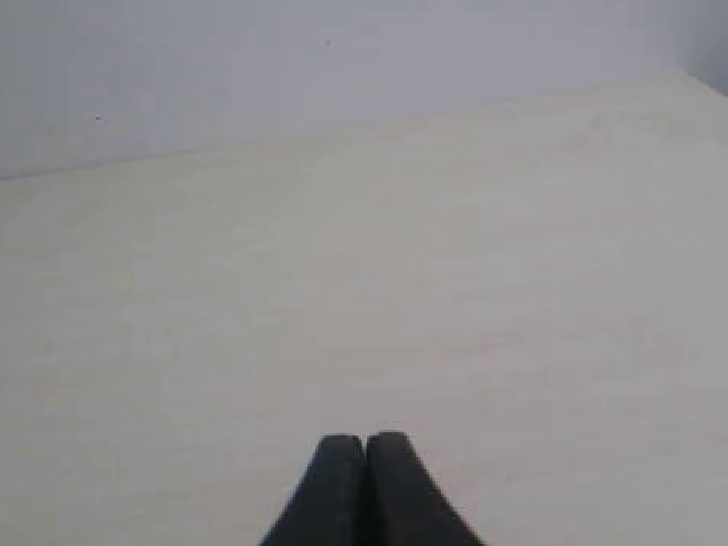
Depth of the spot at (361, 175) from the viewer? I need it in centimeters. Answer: Around 61.7 cm.
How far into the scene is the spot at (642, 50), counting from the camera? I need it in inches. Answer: 27.7 in from the camera.
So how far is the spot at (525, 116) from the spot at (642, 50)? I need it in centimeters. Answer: ~12.1 cm
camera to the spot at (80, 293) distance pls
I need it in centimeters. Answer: Somewhere near 48.7 cm.
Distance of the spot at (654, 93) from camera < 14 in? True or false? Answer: False.
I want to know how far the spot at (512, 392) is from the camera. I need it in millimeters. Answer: It's roughly 393 mm from the lens.
